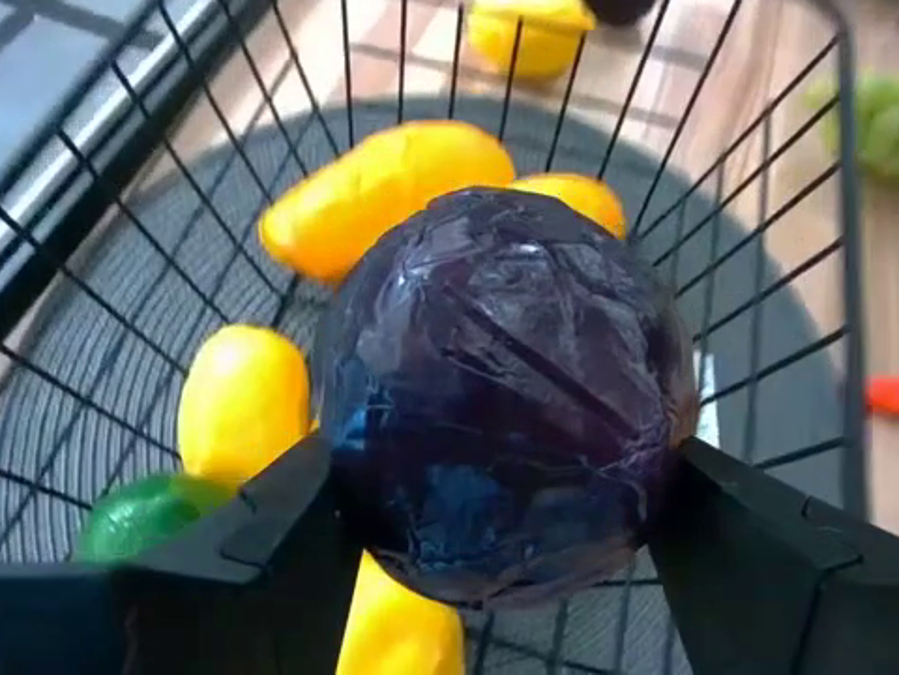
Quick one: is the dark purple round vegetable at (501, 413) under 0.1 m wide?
yes

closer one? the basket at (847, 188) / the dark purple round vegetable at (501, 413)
the dark purple round vegetable

